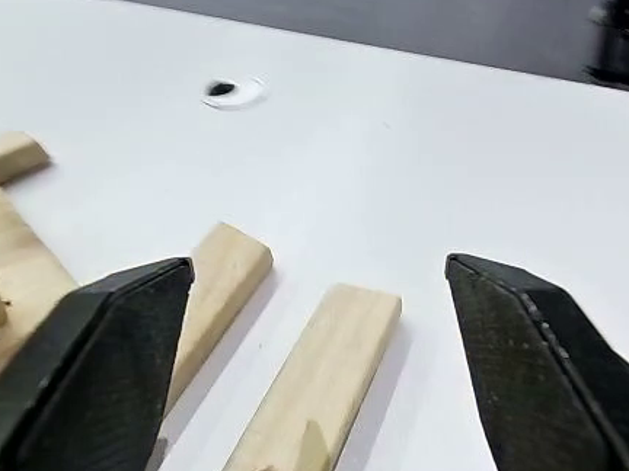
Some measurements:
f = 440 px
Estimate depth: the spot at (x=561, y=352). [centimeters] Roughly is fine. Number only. 6
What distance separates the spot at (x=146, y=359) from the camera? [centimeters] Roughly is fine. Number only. 8
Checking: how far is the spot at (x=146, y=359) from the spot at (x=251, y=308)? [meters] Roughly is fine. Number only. 0.16
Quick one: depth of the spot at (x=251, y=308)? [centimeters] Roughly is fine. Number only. 23
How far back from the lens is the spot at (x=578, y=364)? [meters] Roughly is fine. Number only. 0.06
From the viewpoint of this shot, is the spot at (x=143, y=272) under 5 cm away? no
